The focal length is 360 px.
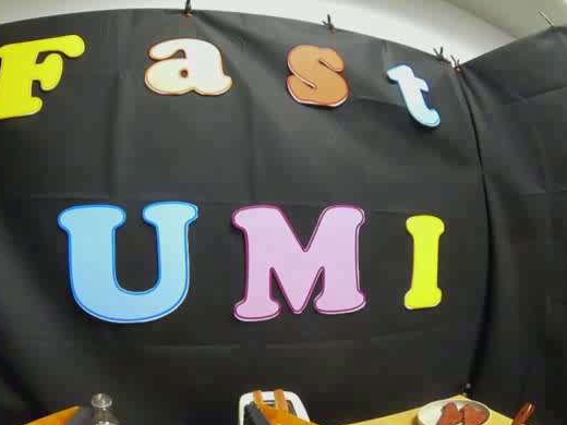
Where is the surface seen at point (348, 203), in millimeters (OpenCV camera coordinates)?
(178, -30, 941)

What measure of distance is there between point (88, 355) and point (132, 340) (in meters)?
0.117

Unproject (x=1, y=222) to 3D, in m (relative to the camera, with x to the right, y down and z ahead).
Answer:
(-0.666, 0.012, 0.636)

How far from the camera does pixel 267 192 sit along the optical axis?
0.877 meters

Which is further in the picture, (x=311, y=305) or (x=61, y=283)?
(x=311, y=305)

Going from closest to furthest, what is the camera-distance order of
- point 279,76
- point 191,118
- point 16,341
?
point 16,341
point 191,118
point 279,76

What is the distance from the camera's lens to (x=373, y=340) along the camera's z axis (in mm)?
895

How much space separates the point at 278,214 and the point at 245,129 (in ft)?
0.879

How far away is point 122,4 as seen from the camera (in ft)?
2.919

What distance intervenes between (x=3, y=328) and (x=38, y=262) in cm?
21.7

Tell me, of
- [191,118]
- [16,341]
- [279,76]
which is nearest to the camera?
[16,341]

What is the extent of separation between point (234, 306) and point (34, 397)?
579 millimetres

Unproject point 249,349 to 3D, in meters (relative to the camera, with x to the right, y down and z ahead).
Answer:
(-0.067, 0.374, 0.788)

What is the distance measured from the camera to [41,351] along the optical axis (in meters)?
0.609

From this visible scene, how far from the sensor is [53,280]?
661 mm

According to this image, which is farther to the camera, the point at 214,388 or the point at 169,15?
the point at 169,15

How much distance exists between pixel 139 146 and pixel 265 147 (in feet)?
1.061

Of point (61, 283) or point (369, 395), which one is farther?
point (369, 395)

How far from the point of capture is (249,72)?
0.944 metres

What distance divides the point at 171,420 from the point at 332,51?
131.4 cm

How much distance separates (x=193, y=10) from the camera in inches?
37.48

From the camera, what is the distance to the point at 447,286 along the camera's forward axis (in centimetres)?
101.2

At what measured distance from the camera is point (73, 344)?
644 mm
